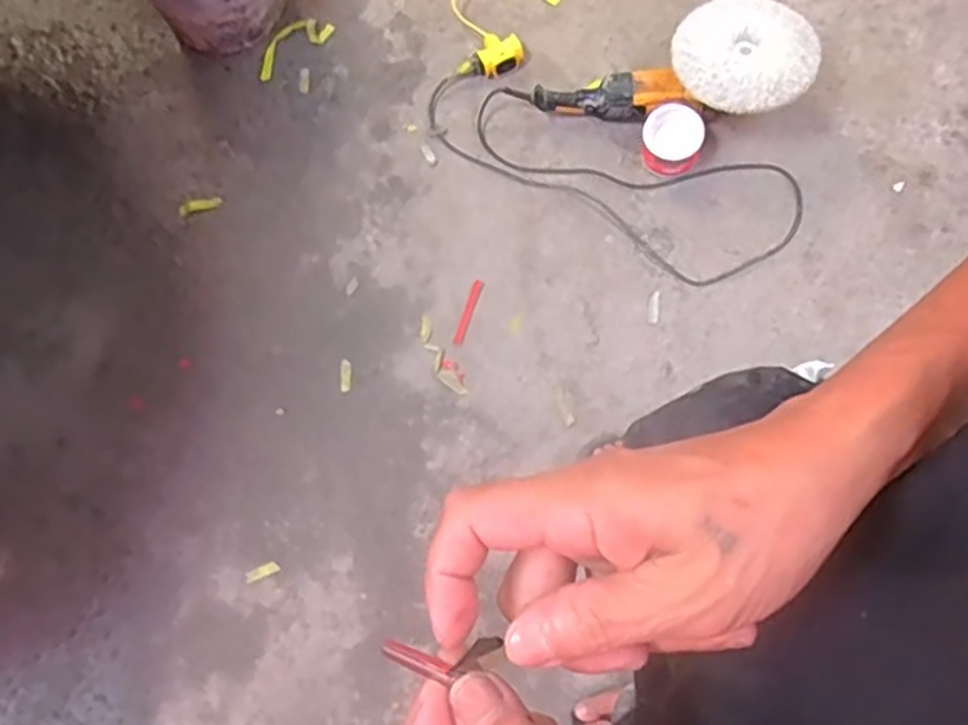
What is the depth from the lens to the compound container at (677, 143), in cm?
141.0
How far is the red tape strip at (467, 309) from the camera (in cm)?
143.3
